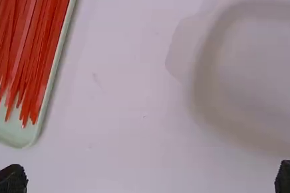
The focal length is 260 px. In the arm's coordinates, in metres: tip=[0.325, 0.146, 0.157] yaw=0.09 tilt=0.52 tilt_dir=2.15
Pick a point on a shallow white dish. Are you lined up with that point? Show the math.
Shallow white dish: at (282, 72)
Spot straight below the gripper: (200, 114)
Error right in the picture ~ 0.081 m
Error up in the picture ~ 0.043 m
Picture right, in the arm's axes = (cos(yaw), sin(yaw)) = (cos(0.09), sin(0.09)) = (0.996, 0.090)
Picture up, in the arm's axes = (-sin(yaw), cos(yaw)) = (-0.090, 0.996)
Move = error right * picture right + error up * picture up = 0.081 * (0.996, 0.090) + 0.043 * (-0.090, 0.996) = (0.077, 0.050) m
New position = tip + move = (0.325, 0.146) + (0.077, 0.050) = (0.402, 0.196) m
Length of the move = sqrt(0.077**2 + 0.050**2) = 0.092 m
Lined up (within 0.02 m)? 0.092 >= 0.02, so no
